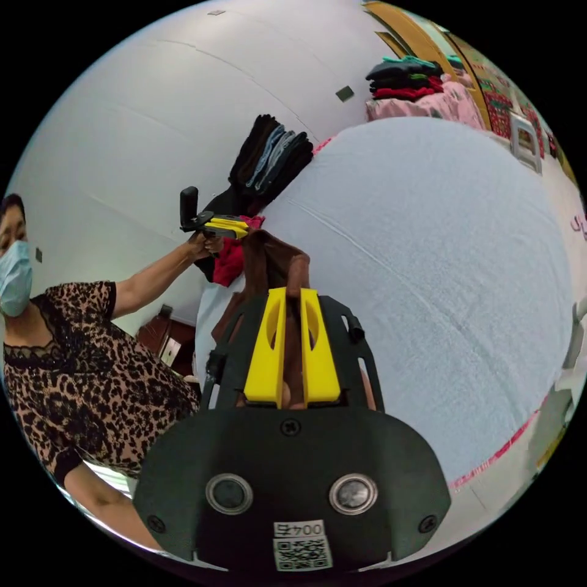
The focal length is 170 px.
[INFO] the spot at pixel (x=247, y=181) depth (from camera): 66.9 centimetres
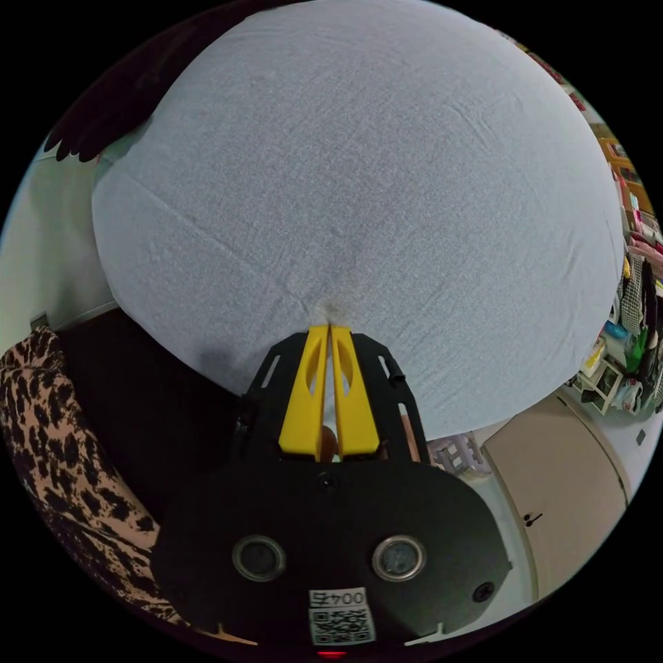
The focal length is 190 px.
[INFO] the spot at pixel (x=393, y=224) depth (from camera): 11.5 centimetres
